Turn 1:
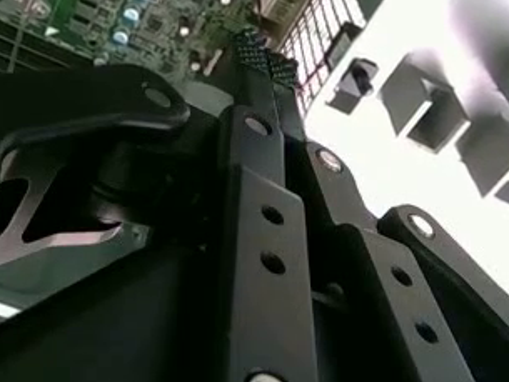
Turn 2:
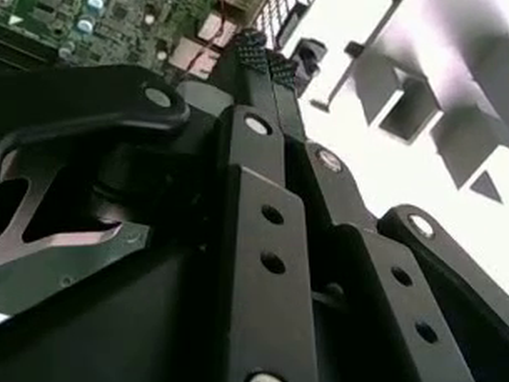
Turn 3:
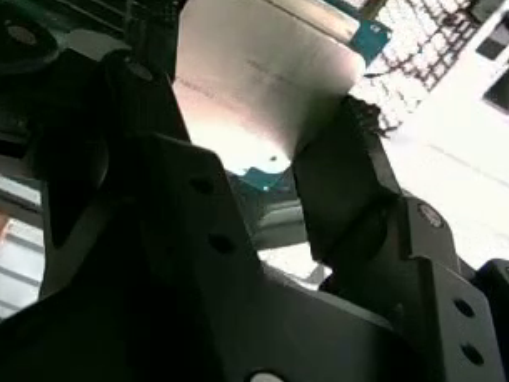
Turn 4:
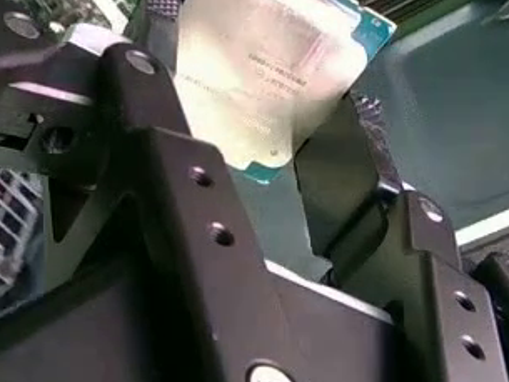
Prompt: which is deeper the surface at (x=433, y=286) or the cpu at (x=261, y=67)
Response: the cpu at (x=261, y=67)

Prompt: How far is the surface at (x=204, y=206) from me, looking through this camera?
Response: approx. 8.2 cm

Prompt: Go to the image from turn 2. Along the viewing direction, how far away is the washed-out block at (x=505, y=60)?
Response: approx. 36.8 cm

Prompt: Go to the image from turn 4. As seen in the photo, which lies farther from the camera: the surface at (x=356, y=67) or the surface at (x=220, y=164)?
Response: the surface at (x=356, y=67)

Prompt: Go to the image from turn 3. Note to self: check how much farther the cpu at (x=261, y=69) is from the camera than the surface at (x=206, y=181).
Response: approx. 5.6 cm

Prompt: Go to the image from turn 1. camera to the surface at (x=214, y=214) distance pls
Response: approx. 9.5 cm

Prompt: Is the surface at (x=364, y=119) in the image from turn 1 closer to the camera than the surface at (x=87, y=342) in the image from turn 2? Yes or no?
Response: no

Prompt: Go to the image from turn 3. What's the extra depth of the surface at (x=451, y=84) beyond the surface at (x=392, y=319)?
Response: approx. 14.3 cm

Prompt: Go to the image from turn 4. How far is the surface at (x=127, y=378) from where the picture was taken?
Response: approx. 6.6 cm

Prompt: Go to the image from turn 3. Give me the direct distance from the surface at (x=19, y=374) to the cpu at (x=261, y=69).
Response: approx. 9.5 cm

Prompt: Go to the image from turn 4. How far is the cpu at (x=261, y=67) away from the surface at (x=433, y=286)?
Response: approx. 6.6 cm

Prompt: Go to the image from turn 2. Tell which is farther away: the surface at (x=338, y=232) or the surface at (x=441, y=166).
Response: the surface at (x=441, y=166)

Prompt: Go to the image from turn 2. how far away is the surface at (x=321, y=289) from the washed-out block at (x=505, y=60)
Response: approx. 30.5 cm

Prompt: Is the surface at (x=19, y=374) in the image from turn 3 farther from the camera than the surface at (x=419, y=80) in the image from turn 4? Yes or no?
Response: no

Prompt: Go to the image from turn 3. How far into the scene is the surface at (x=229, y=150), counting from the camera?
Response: approx. 15.7 cm

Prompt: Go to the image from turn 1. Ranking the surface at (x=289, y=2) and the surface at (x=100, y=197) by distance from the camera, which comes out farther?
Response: the surface at (x=289, y=2)

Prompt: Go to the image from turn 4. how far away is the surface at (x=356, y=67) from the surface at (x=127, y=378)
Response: approx. 9.8 cm

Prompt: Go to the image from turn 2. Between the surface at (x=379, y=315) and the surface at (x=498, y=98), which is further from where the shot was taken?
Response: the surface at (x=498, y=98)

